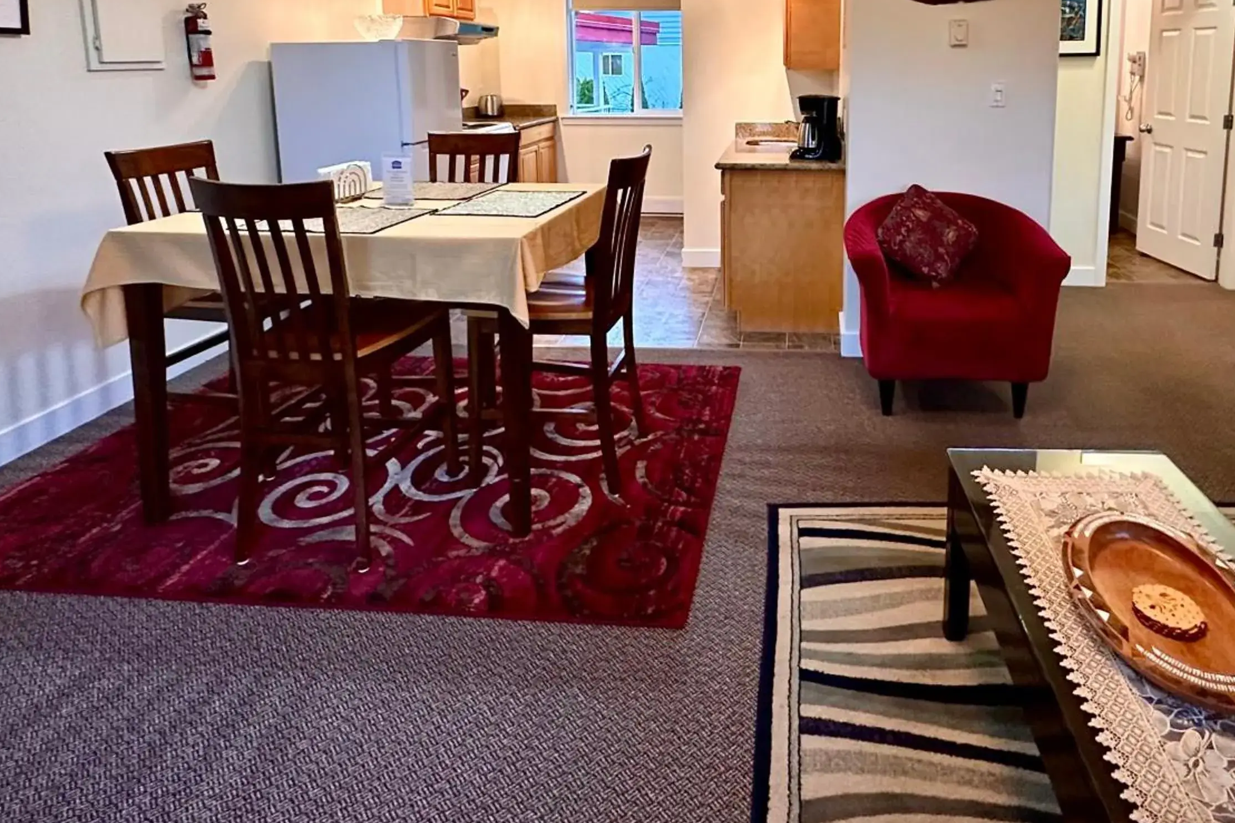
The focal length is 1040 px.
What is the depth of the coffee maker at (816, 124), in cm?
497.3
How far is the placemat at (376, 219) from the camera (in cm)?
302.9
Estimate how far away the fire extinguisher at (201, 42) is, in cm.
446.9
